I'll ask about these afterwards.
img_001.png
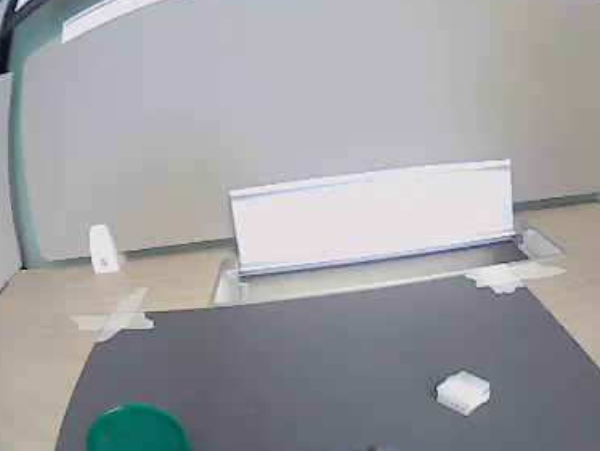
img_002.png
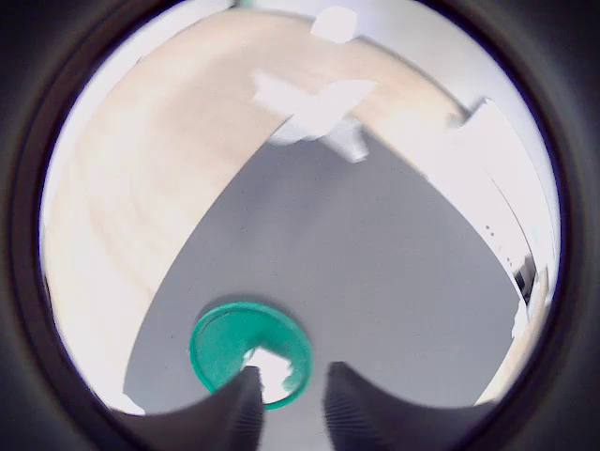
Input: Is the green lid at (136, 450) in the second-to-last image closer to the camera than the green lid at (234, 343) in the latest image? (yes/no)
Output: No.
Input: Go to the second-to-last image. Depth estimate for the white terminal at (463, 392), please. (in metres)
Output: 0.235m.
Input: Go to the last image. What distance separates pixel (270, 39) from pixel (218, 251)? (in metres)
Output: 0.236m.
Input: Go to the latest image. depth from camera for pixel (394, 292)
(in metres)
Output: 0.174m.
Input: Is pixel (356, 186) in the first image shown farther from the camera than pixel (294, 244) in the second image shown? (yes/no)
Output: Yes.
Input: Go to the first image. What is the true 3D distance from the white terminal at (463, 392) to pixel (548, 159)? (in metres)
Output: 0.364m.
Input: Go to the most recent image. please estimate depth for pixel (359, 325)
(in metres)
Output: 0.168m.
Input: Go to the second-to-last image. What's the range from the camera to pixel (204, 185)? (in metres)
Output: 0.494m.
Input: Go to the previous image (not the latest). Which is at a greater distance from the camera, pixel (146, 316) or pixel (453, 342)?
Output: Pixel (146, 316).
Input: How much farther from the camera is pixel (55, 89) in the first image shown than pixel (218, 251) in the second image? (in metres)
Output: 0.277m.
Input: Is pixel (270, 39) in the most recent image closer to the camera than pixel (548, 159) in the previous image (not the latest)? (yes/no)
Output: Yes.
